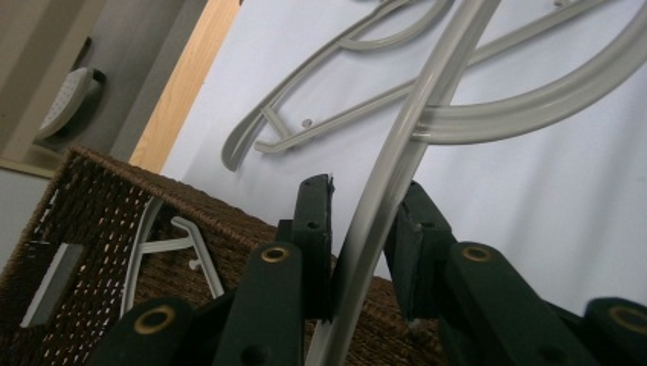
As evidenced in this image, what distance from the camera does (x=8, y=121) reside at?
1.051 meters

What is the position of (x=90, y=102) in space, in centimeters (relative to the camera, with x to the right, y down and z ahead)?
(-114.2, -38.9, 160.5)

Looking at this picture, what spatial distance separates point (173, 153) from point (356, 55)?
0.242 m

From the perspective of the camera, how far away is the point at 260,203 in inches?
12.91

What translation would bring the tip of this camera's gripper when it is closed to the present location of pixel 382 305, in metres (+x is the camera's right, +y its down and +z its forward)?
(0.021, 0.058, 0.061)

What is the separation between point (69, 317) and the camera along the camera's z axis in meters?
0.318

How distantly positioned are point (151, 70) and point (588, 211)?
166.0cm

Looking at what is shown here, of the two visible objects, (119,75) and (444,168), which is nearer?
(444,168)

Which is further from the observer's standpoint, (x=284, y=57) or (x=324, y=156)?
(x=284, y=57)

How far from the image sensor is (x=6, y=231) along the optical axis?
110.2 centimetres

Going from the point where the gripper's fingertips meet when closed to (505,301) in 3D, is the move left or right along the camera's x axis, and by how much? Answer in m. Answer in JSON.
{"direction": "right", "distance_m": 0.022}

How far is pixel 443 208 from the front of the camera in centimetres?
25.8

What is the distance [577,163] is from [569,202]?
0.092 ft

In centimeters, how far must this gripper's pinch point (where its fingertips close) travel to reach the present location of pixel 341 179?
18.6

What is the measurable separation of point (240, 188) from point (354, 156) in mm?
126

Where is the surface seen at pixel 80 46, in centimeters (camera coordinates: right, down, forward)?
(-85.0, -47.3, 114.1)

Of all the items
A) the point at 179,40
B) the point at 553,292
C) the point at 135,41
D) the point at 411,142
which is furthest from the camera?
the point at 135,41

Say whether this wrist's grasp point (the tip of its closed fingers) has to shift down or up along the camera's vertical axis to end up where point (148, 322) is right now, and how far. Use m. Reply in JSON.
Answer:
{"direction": "down", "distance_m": 0.017}

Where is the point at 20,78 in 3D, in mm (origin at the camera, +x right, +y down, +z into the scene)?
(-963, -329, 1042)

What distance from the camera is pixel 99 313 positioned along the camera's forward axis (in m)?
0.343

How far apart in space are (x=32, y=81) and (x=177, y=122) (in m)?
1.014

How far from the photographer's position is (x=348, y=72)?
12.80 inches

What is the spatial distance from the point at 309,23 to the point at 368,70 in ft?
0.331

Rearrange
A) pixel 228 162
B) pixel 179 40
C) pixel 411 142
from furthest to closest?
1. pixel 179 40
2. pixel 228 162
3. pixel 411 142

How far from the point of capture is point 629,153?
0.718 feet

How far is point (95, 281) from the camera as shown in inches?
12.91

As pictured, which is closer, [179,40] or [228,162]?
[228,162]
